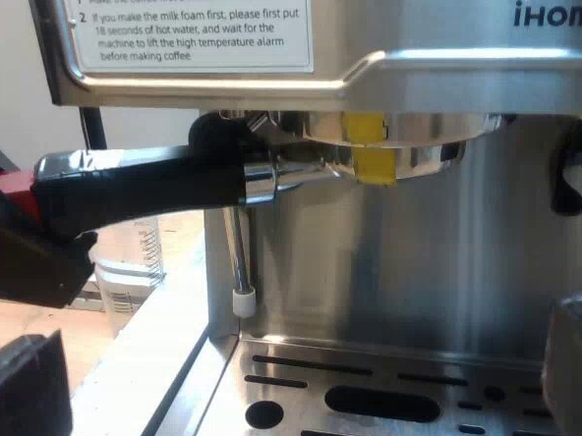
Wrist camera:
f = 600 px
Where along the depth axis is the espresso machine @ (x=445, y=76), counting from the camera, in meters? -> 0.158 meters
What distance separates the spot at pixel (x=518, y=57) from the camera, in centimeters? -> 15.3 centimeters
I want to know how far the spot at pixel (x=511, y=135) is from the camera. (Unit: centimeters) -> 27.2 centimeters
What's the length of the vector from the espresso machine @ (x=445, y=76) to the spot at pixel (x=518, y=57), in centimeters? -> 1.8 centimeters
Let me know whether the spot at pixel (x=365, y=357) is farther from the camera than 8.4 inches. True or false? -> true
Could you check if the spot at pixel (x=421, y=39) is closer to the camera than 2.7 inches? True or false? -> false
